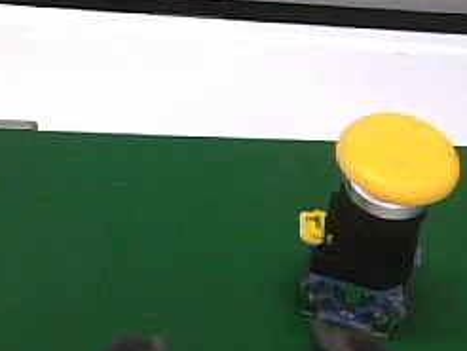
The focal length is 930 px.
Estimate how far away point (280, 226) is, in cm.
35.6
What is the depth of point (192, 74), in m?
0.520
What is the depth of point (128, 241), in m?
0.342
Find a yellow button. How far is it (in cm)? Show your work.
Pixel: (395, 156)
Endpoints: (336, 159), (458, 159)
Size in the image = 458 - 336 = 122 px
Real size ≈ 3.7 cm
Depth = focal length × real size / size in the image = 930 × 3.7 / 122 = 28.2 cm
